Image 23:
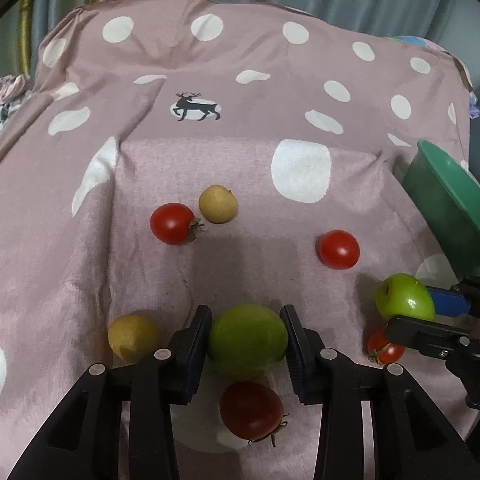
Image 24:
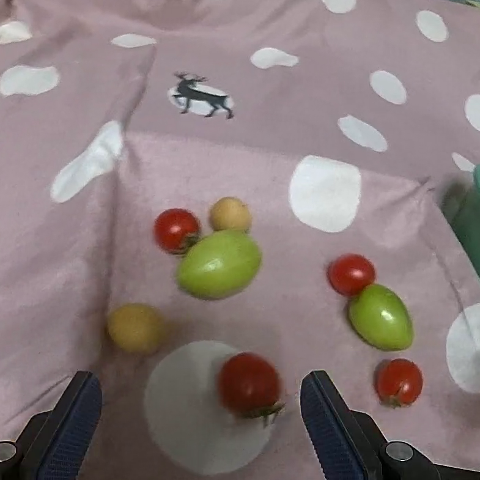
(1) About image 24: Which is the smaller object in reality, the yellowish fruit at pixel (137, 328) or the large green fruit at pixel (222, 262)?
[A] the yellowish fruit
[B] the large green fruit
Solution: A
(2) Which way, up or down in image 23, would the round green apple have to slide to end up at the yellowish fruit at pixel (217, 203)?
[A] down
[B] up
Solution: B
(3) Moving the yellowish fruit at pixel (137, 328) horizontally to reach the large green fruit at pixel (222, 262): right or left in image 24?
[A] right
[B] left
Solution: A
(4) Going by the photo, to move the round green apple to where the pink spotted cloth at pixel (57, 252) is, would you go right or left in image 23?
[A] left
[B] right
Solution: A
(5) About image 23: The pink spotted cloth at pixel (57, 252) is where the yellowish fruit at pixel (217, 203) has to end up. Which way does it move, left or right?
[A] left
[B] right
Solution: A
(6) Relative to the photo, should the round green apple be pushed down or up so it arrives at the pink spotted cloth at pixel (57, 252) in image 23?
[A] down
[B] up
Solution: B
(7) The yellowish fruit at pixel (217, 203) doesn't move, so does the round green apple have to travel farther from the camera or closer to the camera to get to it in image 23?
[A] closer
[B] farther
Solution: B
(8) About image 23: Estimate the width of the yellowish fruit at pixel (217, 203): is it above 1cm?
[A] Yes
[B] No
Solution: A
